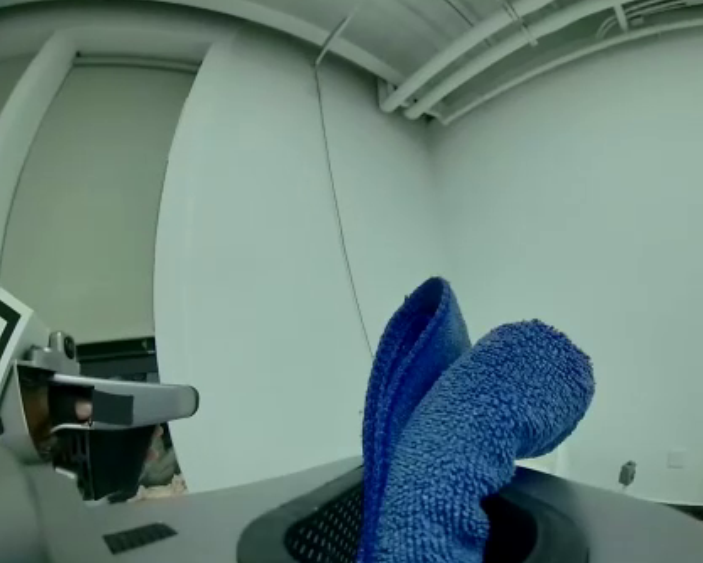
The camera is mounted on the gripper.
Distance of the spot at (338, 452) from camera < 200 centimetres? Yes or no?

yes

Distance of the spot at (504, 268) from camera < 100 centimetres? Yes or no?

no

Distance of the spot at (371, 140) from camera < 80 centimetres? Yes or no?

no

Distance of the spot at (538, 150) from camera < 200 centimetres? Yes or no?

yes

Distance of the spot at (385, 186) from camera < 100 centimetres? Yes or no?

no

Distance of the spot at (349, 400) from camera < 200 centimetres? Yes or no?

yes

